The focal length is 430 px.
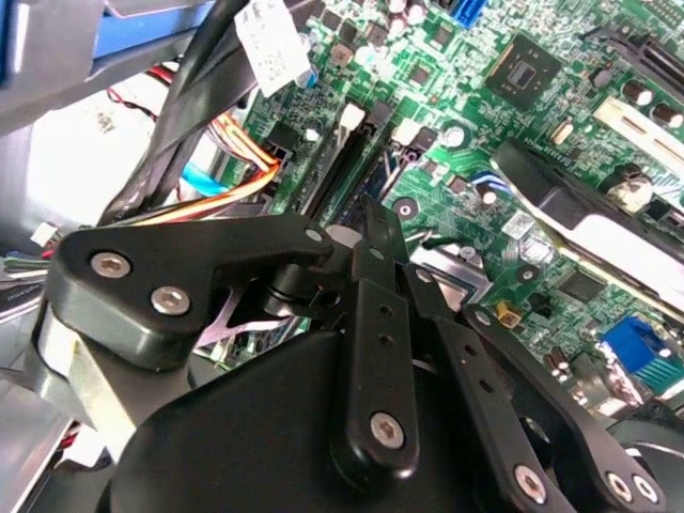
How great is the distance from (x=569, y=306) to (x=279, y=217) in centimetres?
18.2

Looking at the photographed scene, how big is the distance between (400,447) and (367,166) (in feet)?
0.443

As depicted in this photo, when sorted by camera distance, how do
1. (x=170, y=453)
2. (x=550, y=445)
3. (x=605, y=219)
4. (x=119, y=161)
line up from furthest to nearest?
(x=119, y=161)
(x=605, y=219)
(x=550, y=445)
(x=170, y=453)

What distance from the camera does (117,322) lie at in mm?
69

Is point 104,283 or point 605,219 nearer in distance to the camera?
point 104,283

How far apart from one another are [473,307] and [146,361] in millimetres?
92

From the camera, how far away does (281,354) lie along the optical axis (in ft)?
0.263

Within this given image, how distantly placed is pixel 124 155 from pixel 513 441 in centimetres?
20.0

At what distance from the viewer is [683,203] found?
0.187 metres

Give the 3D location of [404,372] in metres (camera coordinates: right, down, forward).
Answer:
(0.012, 0.022, 0.079)

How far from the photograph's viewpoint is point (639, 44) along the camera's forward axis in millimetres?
151

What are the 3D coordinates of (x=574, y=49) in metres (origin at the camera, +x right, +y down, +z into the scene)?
(0.088, -0.076, 0.157)

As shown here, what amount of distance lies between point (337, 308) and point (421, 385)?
0.088ft

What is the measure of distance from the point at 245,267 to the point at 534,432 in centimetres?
7.9

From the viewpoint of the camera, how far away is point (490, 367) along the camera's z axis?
9.3cm

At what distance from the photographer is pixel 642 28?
152mm

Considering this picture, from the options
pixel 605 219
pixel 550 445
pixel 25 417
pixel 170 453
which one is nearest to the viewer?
pixel 170 453

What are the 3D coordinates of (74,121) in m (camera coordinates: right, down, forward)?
(-0.123, -0.061, 0.193)

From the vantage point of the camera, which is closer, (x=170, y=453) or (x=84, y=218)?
(x=170, y=453)

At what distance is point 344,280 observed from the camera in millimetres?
118

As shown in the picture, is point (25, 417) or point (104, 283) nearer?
point (104, 283)

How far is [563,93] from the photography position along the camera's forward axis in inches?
6.55

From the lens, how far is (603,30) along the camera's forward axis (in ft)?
0.495
